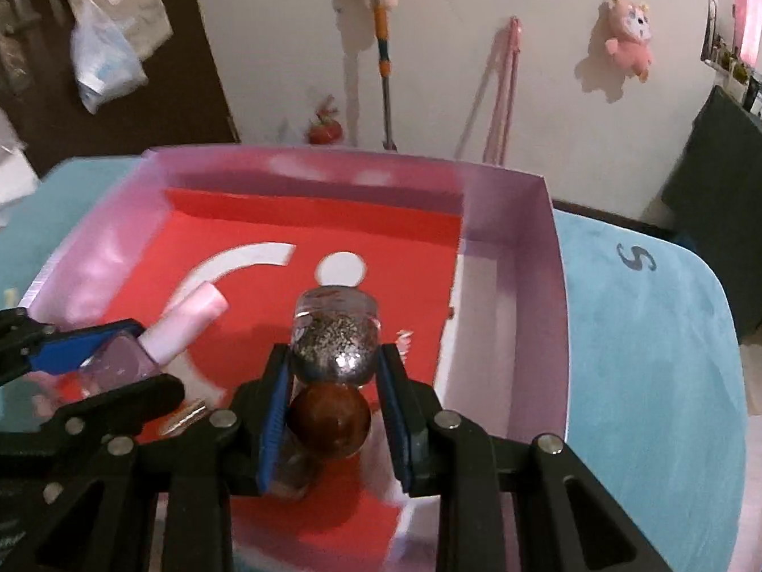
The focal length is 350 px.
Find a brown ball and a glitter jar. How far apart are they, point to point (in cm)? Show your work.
Brown ball: at (330, 414), depth ≈ 9.6 cm
Glitter jar: at (336, 324), depth ≈ 11.0 cm
Offset in the image plane ≈ 2.5 cm
Depth offset = 11.0 − 9.6 = 1.4 cm
Total distance = √(offset in the image plane² + depth offset²) = √(2.5² + 1.4²) = 2.9 cm
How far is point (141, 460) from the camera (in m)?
0.064
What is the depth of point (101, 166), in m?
0.428
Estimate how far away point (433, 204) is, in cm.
22.9
